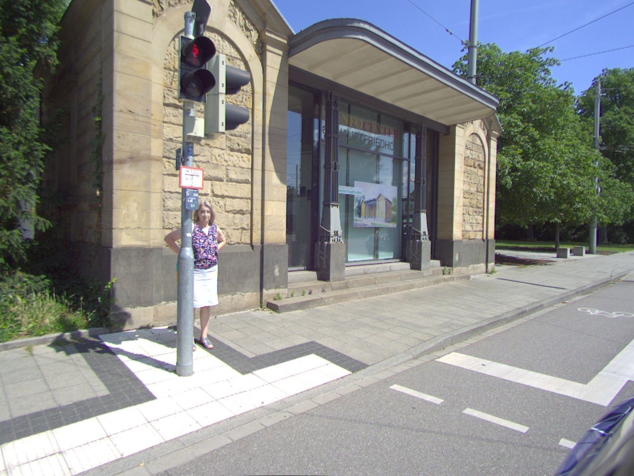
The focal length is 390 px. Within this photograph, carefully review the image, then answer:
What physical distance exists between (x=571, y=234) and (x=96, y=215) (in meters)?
47.3

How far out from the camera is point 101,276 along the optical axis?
5018mm

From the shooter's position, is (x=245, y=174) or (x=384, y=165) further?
(x=384, y=165)

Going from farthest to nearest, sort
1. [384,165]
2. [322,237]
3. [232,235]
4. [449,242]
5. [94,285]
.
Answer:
1. [449,242]
2. [384,165]
3. [322,237]
4. [232,235]
5. [94,285]

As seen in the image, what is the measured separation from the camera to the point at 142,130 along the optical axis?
491cm

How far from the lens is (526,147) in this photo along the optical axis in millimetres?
16094

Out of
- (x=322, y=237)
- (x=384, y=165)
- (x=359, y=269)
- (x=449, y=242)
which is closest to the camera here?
(x=322, y=237)

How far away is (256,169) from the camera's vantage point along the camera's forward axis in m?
6.32

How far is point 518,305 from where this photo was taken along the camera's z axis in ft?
25.7

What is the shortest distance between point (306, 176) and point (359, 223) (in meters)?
1.59

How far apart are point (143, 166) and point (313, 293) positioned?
3.65m

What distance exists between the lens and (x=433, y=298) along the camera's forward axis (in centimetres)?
817

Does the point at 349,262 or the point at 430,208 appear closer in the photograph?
the point at 349,262

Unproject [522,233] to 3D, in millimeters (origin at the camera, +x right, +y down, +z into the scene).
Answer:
(22138, -443, 44508)

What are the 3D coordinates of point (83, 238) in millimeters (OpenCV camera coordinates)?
(-3629, 11, 5840)

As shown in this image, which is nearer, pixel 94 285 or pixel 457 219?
pixel 94 285

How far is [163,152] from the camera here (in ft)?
17.2

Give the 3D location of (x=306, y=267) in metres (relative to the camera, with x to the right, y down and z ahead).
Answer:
(-0.21, 0.56, 7.91)

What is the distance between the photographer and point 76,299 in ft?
17.6

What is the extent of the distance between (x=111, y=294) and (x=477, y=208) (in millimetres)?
10719

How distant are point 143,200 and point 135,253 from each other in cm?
68

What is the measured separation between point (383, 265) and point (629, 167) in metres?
33.3

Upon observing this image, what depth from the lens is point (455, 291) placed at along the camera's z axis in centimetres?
898
